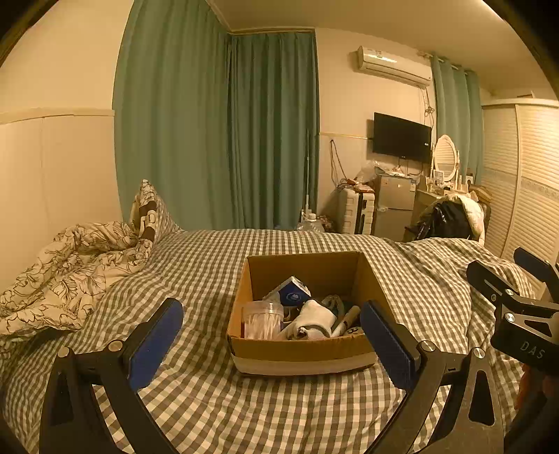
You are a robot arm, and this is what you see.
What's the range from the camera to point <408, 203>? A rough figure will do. Somewhere near 170 cm.
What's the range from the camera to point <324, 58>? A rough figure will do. Somewhere near 163 cm.
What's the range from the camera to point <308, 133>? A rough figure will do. Somewhere near 201 cm.
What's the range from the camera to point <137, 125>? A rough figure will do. Somewhere near 74 cm.
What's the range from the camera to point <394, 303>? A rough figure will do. Somewhere near 38 cm.
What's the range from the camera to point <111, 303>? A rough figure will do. Somewhere near 34 cm.
